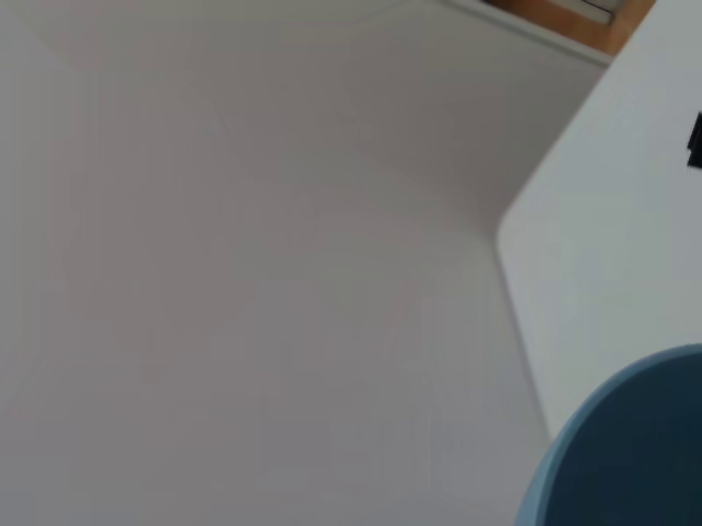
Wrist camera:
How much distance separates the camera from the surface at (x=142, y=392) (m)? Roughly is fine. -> Depth: 0.45 meters.
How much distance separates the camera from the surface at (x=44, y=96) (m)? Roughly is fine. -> Depth: 0.63 meters.
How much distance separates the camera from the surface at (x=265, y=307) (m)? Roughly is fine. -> Depth: 0.55 meters.
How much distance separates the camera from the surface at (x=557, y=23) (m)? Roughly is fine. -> Depth: 1.86 meters.
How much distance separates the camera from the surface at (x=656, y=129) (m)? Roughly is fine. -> Depth: 0.52 meters.
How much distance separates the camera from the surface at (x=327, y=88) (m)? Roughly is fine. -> Depth: 0.83 meters.
